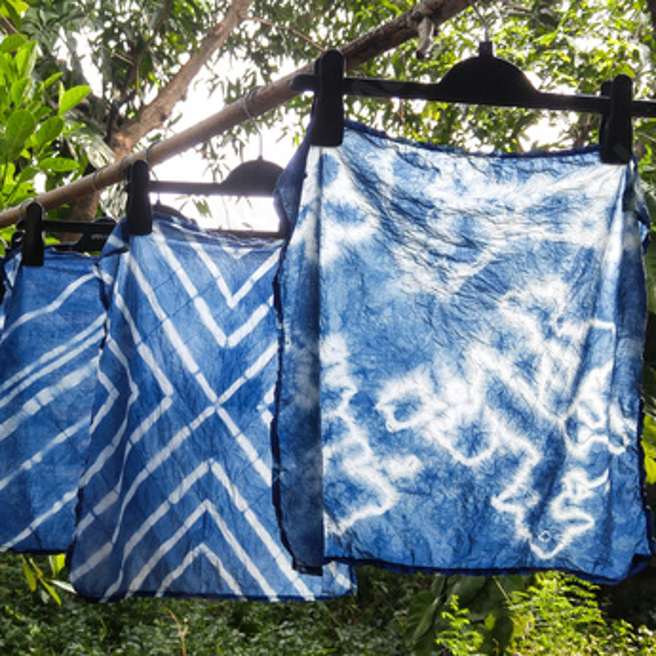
**Width of the black plastic clip at (33,236) please.**
0.02 m

**Please report the distance between the lens and the black clothespin at (326,97).**
1.32 m

**Camera-to-black plastic clip at (33,236) range?**
1.70 m

**What does the black clothespin at (326,97) measure lengthwise?**
0.09 m

**Check the length of the black plastic clip at (33,236).**
0.08 m

**How far off is the hanging cloth at (187,426) from whoever took this picture?**
1.49 m

**Okay, and how long is the hanging cloth at (187,426)?**
0.39 m

